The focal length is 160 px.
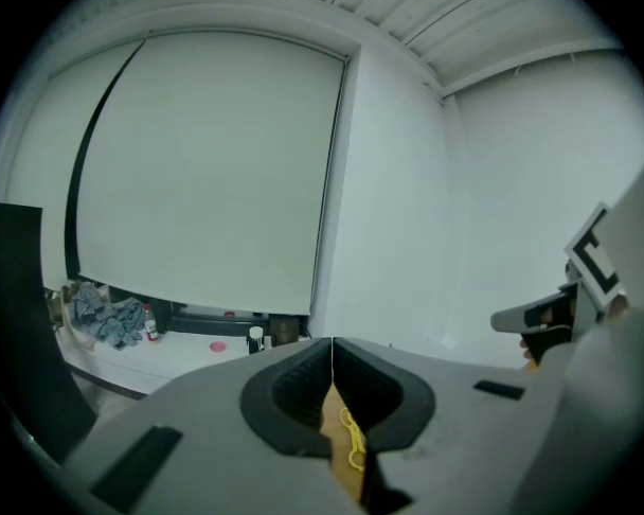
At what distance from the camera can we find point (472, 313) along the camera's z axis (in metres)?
0.864

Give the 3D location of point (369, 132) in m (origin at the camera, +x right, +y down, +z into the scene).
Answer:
(0.256, -0.696, 0.734)

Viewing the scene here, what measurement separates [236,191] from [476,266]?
161.7 cm

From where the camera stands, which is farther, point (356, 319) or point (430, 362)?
point (356, 319)

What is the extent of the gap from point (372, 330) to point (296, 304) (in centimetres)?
46.6

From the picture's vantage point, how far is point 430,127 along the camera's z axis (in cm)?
89.7

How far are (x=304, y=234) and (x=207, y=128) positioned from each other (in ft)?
2.690

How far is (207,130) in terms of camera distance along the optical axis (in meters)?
0.628

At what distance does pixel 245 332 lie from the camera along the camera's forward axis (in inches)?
35.98

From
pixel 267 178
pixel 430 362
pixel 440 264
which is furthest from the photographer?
pixel 440 264

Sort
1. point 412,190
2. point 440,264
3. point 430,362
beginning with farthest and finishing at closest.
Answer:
1. point 440,264
2. point 412,190
3. point 430,362

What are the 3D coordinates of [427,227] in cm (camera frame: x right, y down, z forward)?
(69.4, -20.1, 92.4)

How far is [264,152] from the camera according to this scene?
731mm

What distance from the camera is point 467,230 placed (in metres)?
0.955

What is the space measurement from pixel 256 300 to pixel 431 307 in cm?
116.9

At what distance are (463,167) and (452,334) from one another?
1371 mm

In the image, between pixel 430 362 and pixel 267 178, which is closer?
pixel 430 362

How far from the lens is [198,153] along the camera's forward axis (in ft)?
2.087

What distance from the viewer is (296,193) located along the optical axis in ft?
2.612

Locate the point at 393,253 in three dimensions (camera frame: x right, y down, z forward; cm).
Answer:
(40.4, -2.1, 85.3)

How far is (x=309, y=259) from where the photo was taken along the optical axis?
84.2 centimetres

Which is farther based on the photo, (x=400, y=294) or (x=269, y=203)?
(x=400, y=294)

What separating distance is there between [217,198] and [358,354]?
0.891 metres
